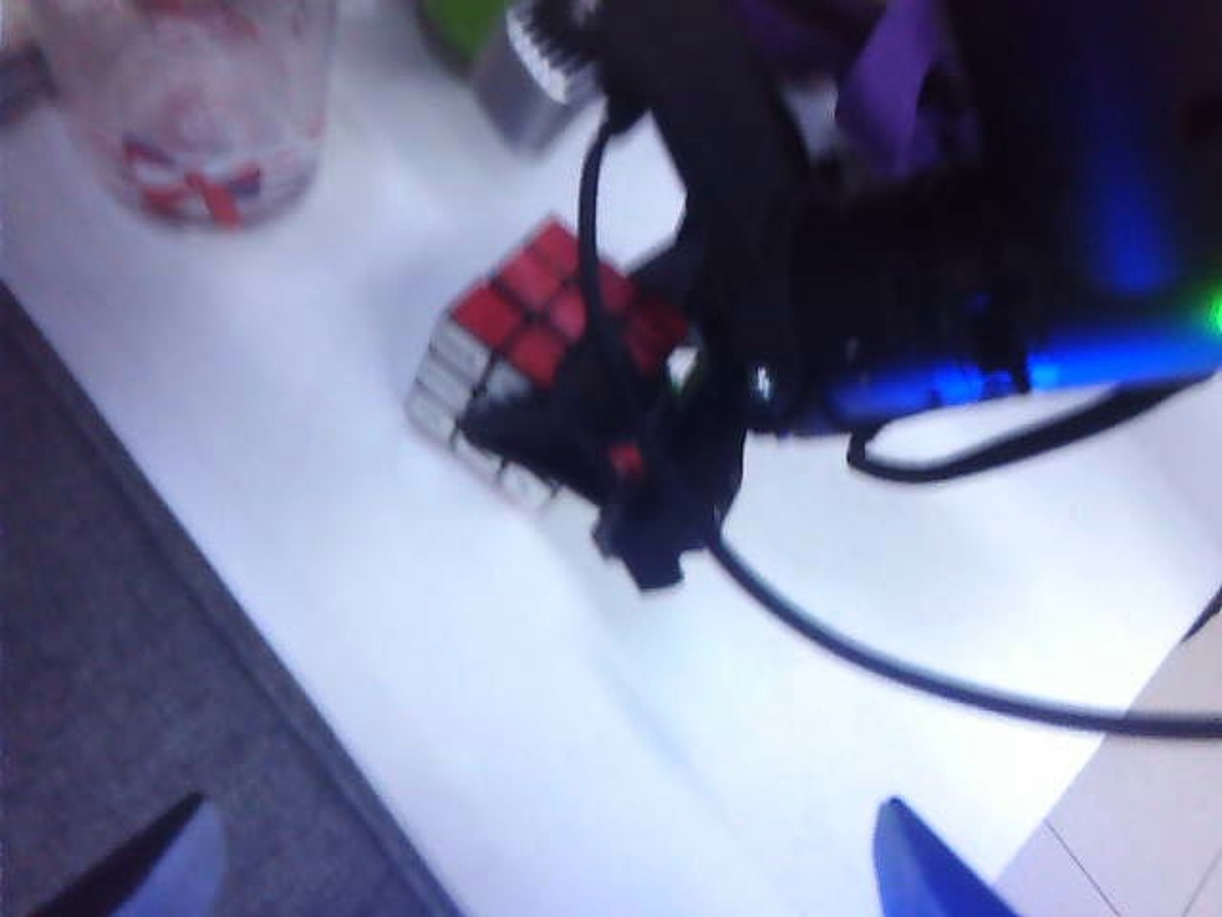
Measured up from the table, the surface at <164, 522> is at 18 mm.
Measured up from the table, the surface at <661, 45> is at 151 mm.
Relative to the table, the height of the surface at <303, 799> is 20 mm.
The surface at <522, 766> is 0 mm above the table.
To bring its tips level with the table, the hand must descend 180 mm.
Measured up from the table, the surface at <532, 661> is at 0 mm.
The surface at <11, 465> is 21 mm above the table.
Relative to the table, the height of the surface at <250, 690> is 20 mm.
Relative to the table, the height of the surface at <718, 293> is 119 mm.
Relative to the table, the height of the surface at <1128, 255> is 182 mm.
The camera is 279 mm above the table.
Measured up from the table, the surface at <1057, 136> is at 190 mm.
